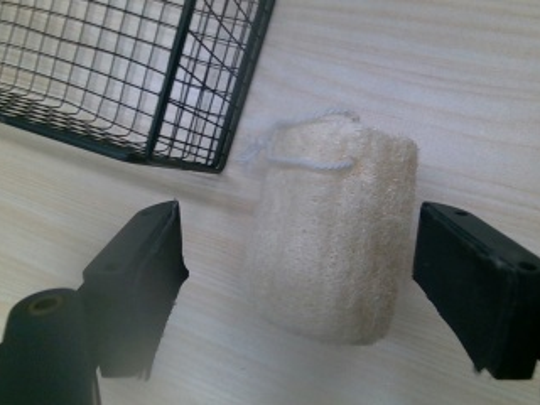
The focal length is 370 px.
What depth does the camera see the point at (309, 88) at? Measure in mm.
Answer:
190mm
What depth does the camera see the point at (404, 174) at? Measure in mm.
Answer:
134mm
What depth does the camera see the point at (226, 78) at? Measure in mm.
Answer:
199mm
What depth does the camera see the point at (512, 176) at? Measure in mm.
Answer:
169mm
